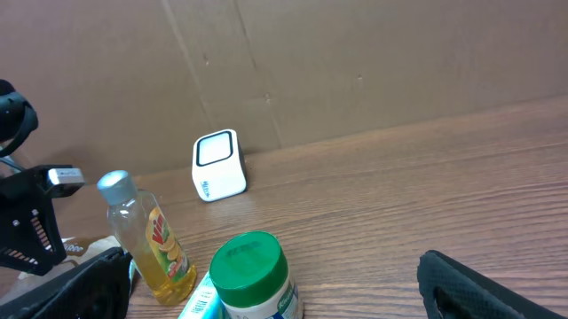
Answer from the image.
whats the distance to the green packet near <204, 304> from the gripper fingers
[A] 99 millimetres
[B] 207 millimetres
B
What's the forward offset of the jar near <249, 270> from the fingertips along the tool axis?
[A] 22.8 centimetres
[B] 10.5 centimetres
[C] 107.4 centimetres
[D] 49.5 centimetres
B
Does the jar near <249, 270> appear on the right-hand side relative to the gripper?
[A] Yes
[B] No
B
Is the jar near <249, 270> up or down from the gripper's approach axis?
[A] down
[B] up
A
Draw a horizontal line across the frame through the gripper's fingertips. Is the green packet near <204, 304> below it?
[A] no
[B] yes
B
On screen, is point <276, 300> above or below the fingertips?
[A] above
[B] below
B
